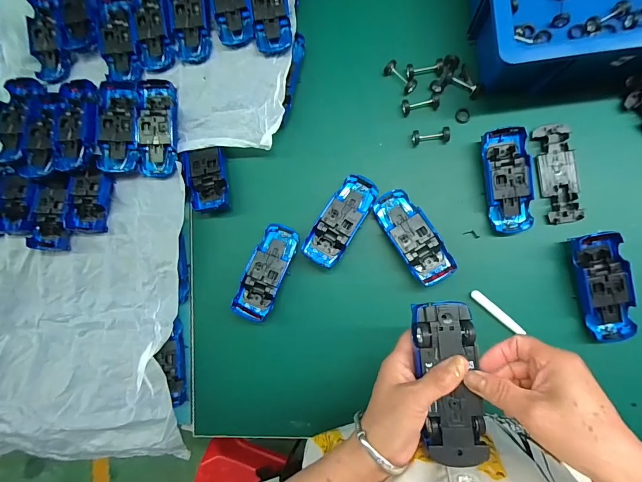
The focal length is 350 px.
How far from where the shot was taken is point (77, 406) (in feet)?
1.583

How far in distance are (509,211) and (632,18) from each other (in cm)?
30.8

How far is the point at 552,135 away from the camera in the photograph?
45.9 centimetres

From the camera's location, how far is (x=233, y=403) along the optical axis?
500 mm

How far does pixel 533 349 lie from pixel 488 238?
0.215 metres

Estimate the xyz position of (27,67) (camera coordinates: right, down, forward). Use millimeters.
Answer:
(-478, -282, 565)

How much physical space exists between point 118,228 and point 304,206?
0.887ft

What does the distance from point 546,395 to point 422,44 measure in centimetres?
46.5

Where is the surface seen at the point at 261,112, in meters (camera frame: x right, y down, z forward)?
(-0.083, -0.178, 0.482)

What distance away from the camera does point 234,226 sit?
521mm

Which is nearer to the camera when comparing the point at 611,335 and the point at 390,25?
the point at 611,335

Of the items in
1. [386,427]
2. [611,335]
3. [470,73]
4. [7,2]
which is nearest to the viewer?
[386,427]

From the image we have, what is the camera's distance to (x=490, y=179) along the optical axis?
0.442 meters

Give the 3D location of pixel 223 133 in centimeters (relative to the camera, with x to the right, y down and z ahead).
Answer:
(-13.7, -15.1, 48.7)

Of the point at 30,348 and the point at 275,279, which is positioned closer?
the point at 275,279

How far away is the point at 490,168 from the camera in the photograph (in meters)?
0.441

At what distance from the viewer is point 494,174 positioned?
441 mm

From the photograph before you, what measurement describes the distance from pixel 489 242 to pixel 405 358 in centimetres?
23.2

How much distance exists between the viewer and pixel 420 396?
10.95 inches

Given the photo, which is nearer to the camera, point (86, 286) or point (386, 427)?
point (386, 427)

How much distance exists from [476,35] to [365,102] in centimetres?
17.0

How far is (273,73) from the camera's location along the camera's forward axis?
1.610 feet

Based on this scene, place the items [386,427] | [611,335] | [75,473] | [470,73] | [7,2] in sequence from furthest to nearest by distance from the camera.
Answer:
[75,473], [7,2], [470,73], [611,335], [386,427]
